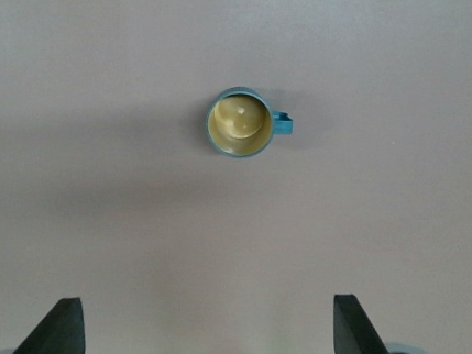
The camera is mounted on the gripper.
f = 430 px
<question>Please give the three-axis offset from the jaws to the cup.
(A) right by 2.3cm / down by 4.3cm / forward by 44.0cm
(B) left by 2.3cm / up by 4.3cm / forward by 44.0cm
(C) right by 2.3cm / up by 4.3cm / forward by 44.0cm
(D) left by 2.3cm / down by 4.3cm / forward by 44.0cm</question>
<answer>C</answer>
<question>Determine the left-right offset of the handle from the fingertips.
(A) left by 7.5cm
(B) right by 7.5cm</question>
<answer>B</answer>
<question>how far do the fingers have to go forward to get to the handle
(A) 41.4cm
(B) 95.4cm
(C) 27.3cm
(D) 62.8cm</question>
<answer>A</answer>
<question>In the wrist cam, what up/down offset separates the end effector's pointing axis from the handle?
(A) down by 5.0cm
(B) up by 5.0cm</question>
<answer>B</answer>
